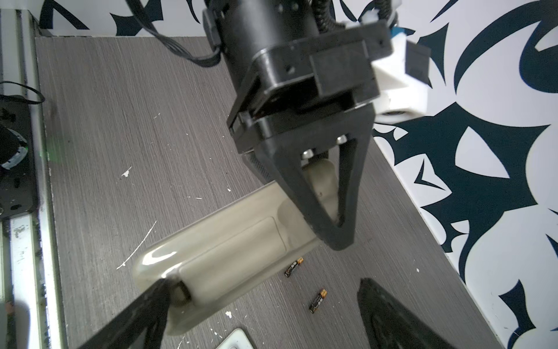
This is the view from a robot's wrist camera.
Seen from the camera, the spot at pixel (143, 307) lies at a depth of 7.4 cm.
Of the spot at pixel (69, 76) and the spot at pixel (62, 195), the one with the larger depth is the spot at pixel (69, 76).
The depth of the spot at pixel (453, 319) is 42.1 cm.
The depth of the spot at pixel (450, 118) is 44.2 cm.
From the viewpoint of this photo, the spot at pixel (483, 227) is 43.8 cm away.
From where the picture was taken, the spot at pixel (172, 173) is about 36.6 cm away.
